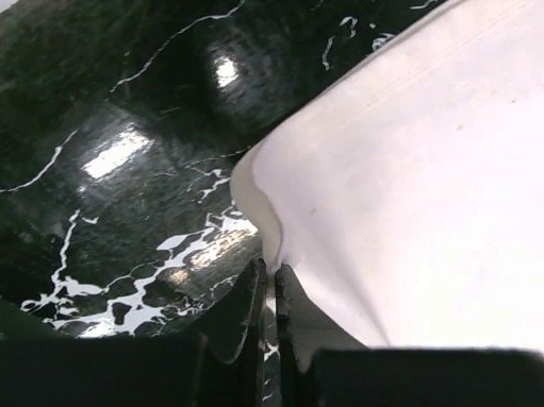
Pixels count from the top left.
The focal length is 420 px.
the spot at (x=395, y=201) distance from the spot at (x=59, y=193) (cm): 16.9
the spot at (x=224, y=181) distance from the spot at (x=466, y=212) (cm): 14.9
the spot at (x=508, y=90) distance from the spot at (x=536, y=91) (cm): 1.8
camera-to-spot at (x=408, y=239) distance (cm): 24.7
viewer distance to the spot at (x=224, y=181) (cm): 19.9
